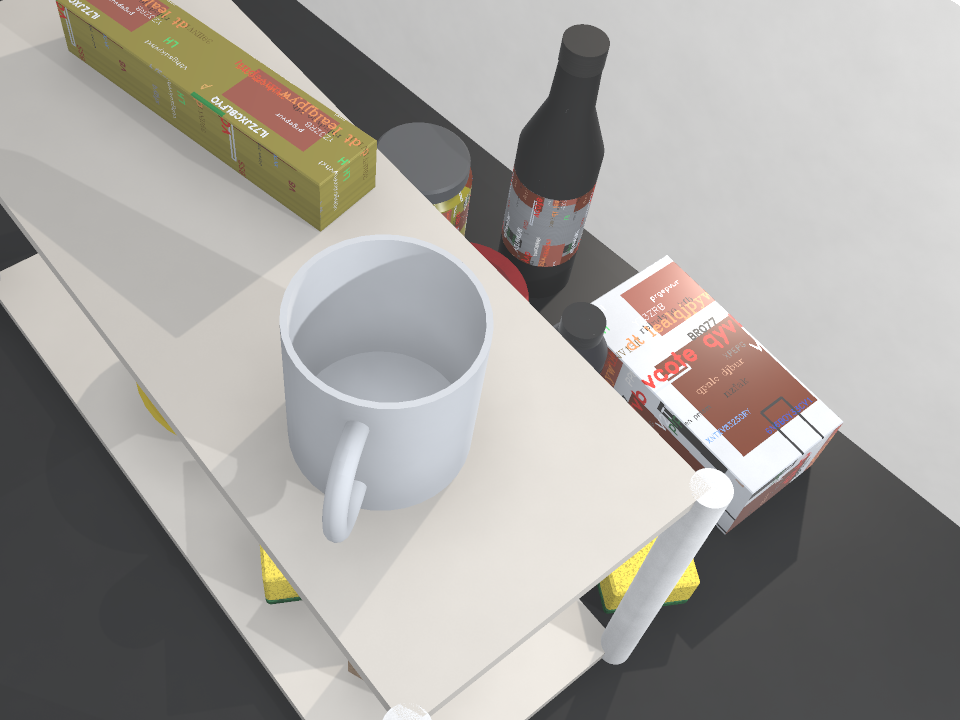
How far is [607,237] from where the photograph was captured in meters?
1.32

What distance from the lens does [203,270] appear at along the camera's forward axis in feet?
1.89

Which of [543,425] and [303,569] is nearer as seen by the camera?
[303,569]

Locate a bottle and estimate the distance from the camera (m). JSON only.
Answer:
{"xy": [557, 167], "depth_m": 0.758}

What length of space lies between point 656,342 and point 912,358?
0.42m

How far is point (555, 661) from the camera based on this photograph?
70.8cm

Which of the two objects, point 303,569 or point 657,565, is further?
point 657,565

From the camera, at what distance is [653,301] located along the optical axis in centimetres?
80.5

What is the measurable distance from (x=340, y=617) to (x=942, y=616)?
0.47 m

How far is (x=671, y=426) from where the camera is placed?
766 millimetres

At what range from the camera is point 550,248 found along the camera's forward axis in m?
0.82

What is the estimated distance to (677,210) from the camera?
1.21 m

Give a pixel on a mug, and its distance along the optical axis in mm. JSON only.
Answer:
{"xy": [382, 351], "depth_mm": 555}

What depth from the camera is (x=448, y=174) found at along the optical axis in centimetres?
80.8

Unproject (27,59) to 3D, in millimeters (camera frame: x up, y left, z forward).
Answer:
(172, 259, 644)

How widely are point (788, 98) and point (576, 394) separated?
570mm

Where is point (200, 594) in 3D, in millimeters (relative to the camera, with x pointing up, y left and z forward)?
(-150, 179, 719)

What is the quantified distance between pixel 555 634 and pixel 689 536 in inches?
7.48

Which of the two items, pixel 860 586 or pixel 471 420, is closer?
pixel 471 420
